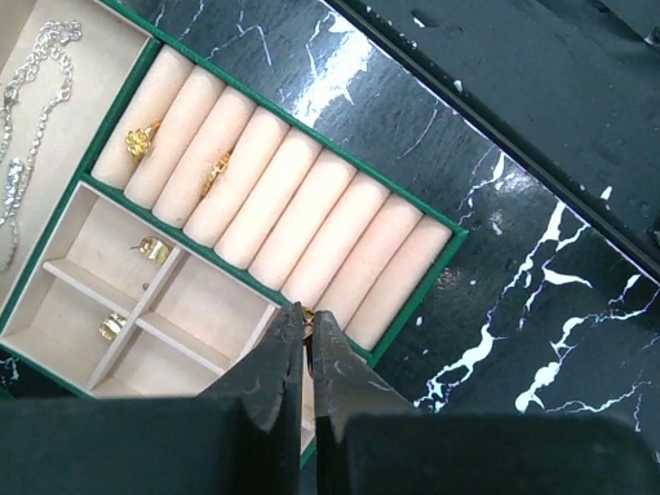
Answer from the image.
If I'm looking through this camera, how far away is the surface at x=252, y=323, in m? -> approximately 0.235 m
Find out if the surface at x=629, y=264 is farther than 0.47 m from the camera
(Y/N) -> N
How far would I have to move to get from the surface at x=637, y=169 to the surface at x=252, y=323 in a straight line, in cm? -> approximately 18.3 cm
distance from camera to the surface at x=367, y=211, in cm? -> approximately 21.2 cm
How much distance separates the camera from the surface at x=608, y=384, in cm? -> approximately 23.4 cm
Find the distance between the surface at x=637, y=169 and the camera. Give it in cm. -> approximately 21.9 cm
